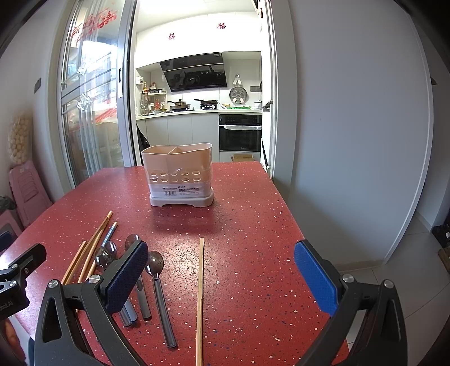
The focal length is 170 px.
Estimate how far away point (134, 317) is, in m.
0.148
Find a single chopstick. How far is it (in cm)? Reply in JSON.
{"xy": [200, 298], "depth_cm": 18.5}
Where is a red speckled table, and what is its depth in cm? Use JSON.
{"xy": [247, 225], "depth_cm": 32.7}
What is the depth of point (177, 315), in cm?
16.4
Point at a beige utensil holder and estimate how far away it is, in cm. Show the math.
Location: (180, 177)
Edge pixels: (146, 178), (212, 174)
Apparent size = √((212 − 146)² + (178 − 174)²) = 66 px
True size ≈ 14.9 cm
Distance = focal length × true size / apparent size = 170 × 14.9 / 66 = 38.4 cm
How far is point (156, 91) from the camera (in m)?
2.214
